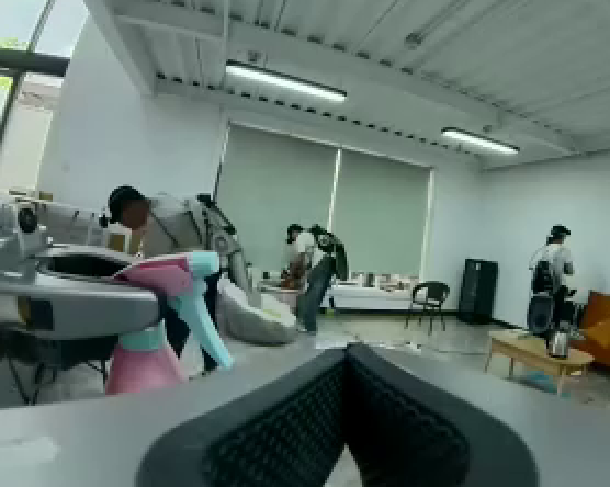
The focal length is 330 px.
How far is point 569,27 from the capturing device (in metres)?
1.641

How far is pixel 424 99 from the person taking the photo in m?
3.042

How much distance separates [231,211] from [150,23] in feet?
9.458

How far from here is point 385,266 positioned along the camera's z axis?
17.986 feet

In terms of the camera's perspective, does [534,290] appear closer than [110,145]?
Yes

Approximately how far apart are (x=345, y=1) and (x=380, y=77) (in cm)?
96.7

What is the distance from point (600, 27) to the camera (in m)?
1.505

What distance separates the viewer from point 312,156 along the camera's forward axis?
16.524 ft

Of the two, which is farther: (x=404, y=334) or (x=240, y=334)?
(x=404, y=334)

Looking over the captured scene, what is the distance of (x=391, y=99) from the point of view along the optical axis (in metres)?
3.787

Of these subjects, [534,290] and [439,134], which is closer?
[534,290]

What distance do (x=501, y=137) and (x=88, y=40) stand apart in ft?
20.347

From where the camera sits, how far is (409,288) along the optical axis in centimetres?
556.0

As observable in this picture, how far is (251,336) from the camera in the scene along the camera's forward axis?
11.629 feet

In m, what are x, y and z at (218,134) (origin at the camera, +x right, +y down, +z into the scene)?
(-1.278, -1.534, 4.598)

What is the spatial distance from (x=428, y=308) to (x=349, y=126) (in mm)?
3083

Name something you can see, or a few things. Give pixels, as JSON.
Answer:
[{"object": "bottle", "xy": [150, 343]}]

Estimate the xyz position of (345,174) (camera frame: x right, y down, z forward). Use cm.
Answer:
(63.8, -109.9, 517.3)
